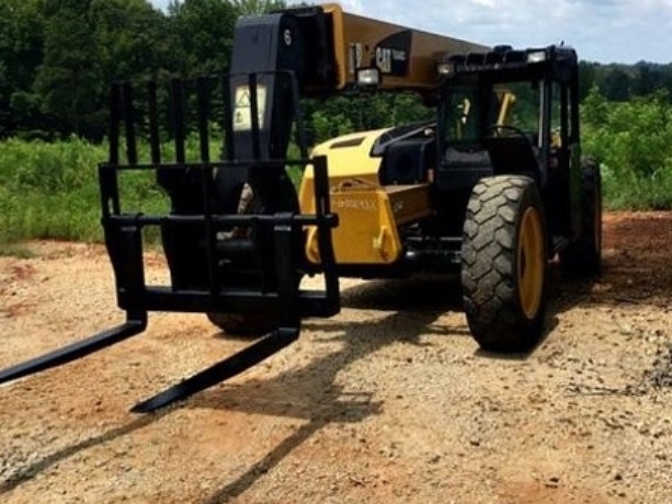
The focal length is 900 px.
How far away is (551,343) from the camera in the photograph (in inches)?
244

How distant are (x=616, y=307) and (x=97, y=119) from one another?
57.0m

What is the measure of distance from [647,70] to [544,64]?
1092 inches

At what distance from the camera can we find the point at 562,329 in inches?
258

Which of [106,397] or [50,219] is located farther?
[50,219]

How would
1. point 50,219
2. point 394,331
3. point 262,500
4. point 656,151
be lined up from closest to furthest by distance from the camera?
1. point 262,500
2. point 394,331
3. point 50,219
4. point 656,151

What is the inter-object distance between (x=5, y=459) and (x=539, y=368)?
10.2 feet

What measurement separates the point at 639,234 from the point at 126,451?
8.53 metres

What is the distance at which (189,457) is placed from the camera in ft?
14.9

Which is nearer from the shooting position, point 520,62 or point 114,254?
point 114,254

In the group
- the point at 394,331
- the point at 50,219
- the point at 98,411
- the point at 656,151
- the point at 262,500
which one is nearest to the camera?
the point at 262,500

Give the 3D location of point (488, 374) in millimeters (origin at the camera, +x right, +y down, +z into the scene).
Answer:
(941, 757, 5542)

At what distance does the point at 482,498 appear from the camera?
3952 mm

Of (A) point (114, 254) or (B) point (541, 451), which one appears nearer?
(B) point (541, 451)

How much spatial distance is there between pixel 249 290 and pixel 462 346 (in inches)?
72.0

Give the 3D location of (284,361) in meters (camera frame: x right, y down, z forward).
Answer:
(-0.34, 0.73, 6.10)

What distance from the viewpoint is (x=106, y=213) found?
17.0 feet

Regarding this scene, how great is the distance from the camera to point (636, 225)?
1232 cm

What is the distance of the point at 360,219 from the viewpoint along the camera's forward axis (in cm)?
643

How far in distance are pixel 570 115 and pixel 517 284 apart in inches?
97.3

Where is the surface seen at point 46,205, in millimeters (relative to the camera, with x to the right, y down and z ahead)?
(-4901, -786, 15377)

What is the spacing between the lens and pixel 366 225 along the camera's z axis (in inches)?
253

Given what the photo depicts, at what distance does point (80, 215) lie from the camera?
14.1 m
